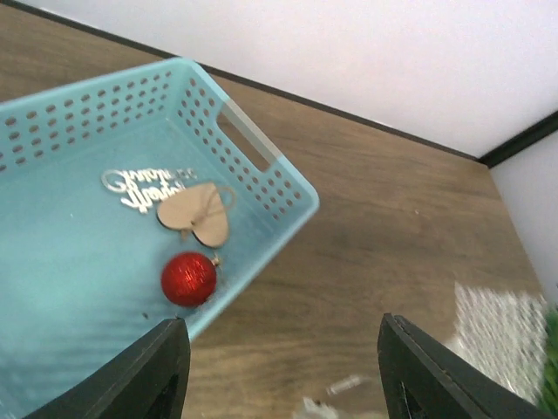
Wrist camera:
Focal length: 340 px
sideways alignment to the wooden heart at pixel (196, 209): 9.2 cm left.
viewer distance to the wooden heart at pixel (196, 209): 36.1 cm.
L/R offset to the red glitter ball at pixel (188, 278): 7.9 cm left.
end effector to the red glitter ball at pixel (188, 278) axial: 16.5 cm.
